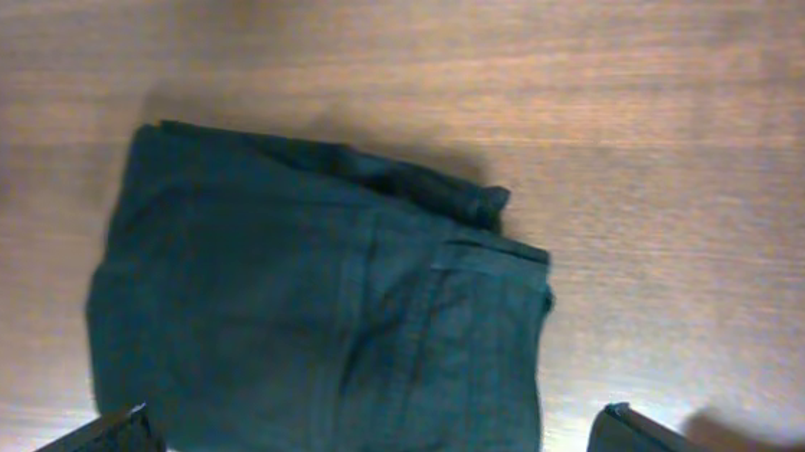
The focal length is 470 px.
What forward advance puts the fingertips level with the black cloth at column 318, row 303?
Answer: 16.7 centimetres.
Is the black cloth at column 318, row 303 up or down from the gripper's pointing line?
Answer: Down.
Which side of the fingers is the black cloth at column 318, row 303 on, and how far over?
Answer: 3.4 centimetres to the left.
